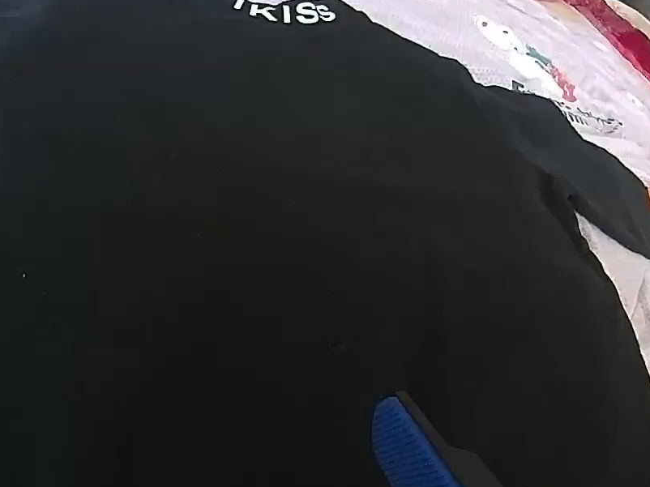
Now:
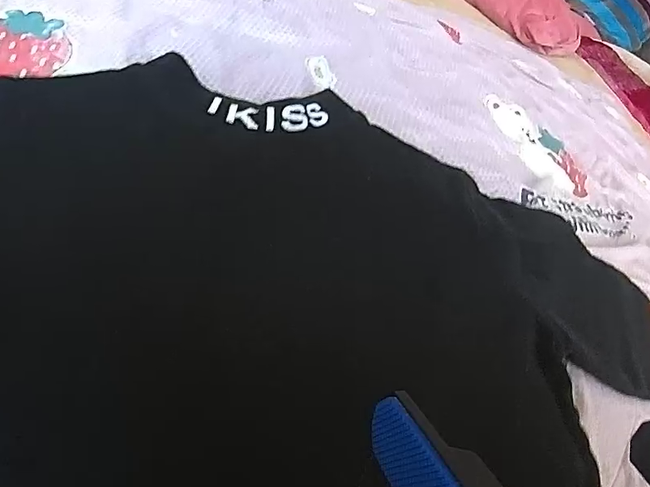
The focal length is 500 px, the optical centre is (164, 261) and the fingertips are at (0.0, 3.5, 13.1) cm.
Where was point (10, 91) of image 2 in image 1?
out of view
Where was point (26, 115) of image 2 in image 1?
[81, 6]
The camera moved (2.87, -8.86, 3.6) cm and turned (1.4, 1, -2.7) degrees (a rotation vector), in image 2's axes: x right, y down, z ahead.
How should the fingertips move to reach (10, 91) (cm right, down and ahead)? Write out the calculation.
Match in image 1: out of view, so can't triangulate
Depth by eye ≈ 29.3 cm
Right of the camera ≈ -9.8 cm
Down from the camera ≈ -10.7 cm
Offset = (right, down, depth) - fingertips = (-9.8, -10.7, 29.3) - (0.0, 3.5, 13.1) = (-9.8, -14.2, 16.2) cm
Between the fingers? no
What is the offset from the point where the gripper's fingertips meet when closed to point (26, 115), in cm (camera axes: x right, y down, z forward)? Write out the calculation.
Match in image 1: (81, 6)
Lens distortion: too large to triangulate
Depth by eye ≈ 28.0 cm
Right of the camera ≈ -8.2 cm
Down from the camera ≈ -8.7 cm
Offset = (right, down, depth) - fingertips = (-8.2, -8.7, 28.0) - (0.0, 3.5, 13.1) = (-8.2, -12.2, 14.9) cm
Between the fingers? no
